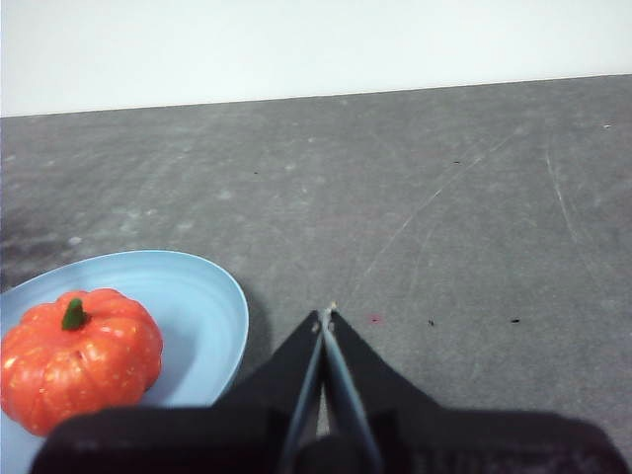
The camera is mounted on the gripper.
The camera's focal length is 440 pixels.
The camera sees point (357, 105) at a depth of 0.69 m.
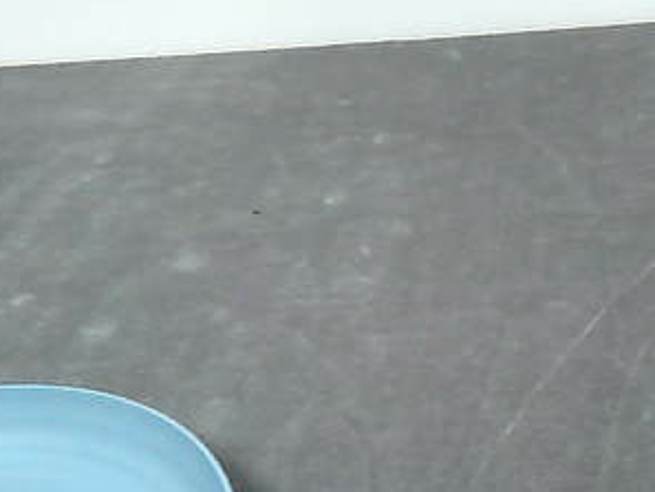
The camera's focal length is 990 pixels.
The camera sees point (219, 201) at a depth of 0.54 m.
